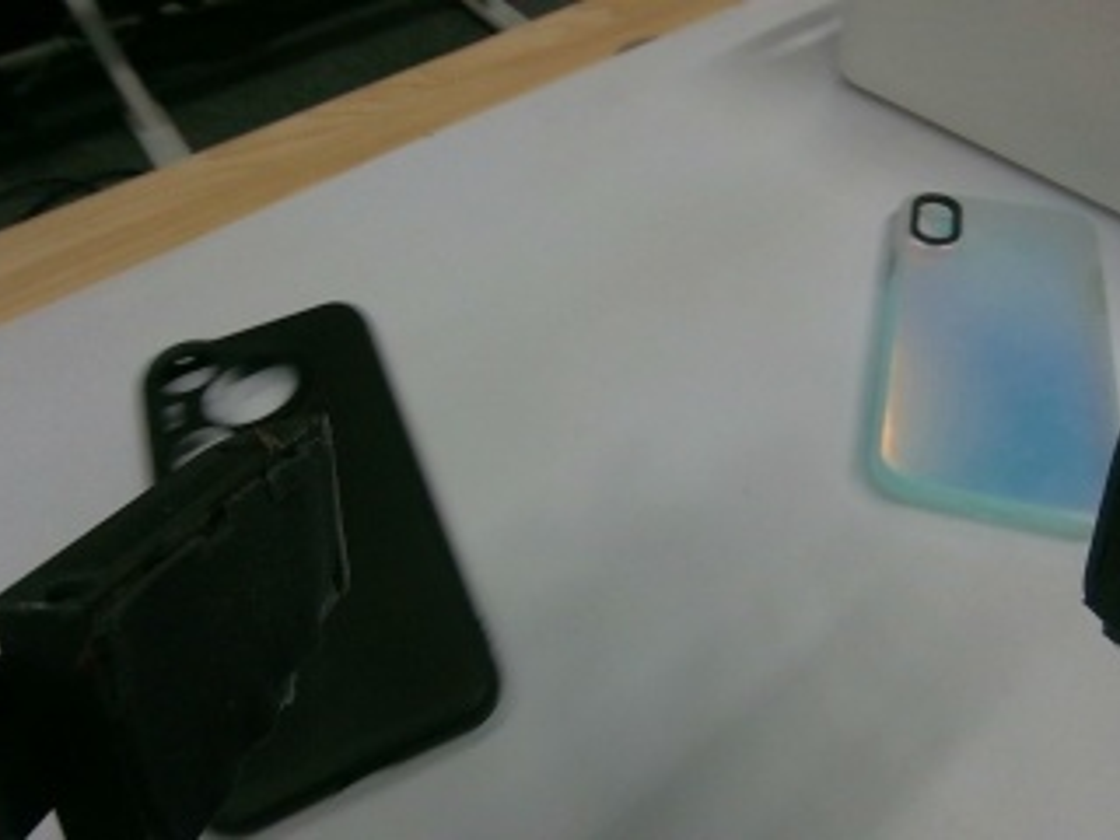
For a two-finger grasp, how wide is the iridescent phone case? -> 7.8 centimetres or so.
